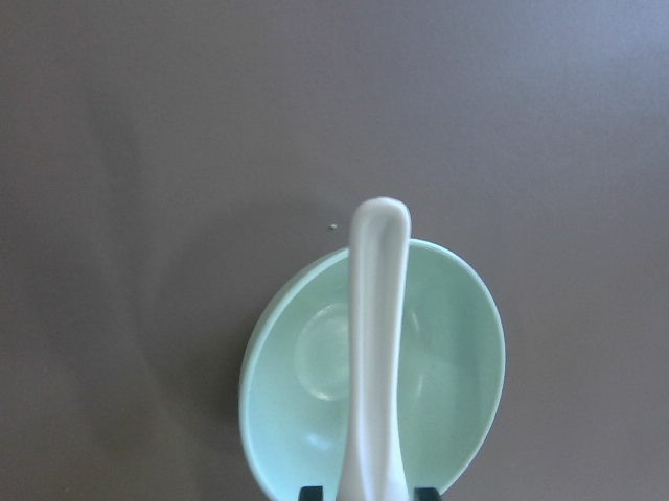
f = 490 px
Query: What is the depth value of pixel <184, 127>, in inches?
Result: about 8.8 inches
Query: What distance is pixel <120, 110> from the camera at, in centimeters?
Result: about 21.2 centimeters
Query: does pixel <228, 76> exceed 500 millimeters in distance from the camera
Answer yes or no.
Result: no
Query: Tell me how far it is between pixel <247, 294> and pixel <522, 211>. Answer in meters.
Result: about 0.185 meters
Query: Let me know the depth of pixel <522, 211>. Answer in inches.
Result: about 12.4 inches
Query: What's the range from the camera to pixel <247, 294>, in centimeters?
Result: about 24.5 centimeters
